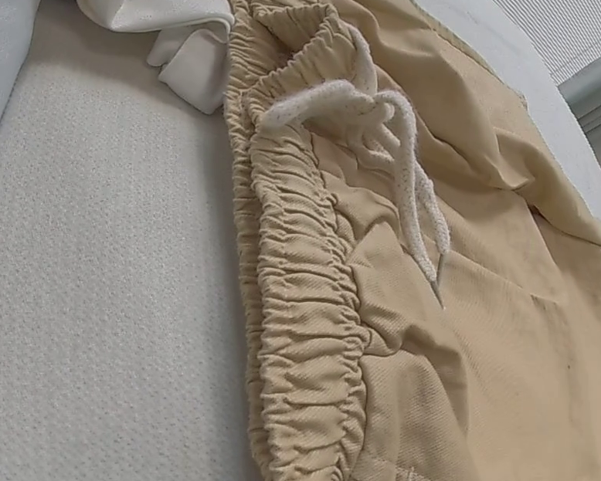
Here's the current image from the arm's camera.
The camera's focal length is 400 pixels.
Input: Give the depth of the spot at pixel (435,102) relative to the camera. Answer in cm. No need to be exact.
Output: 18 cm
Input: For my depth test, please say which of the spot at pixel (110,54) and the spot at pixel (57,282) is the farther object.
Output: the spot at pixel (110,54)
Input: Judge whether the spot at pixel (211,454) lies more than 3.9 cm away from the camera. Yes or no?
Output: yes
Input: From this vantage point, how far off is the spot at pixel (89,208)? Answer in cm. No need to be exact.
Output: 10 cm
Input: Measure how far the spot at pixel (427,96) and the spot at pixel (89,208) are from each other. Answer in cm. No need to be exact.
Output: 15 cm
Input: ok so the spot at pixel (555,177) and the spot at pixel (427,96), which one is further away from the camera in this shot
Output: the spot at pixel (555,177)
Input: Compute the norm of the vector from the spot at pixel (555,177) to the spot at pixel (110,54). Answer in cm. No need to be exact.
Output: 28 cm
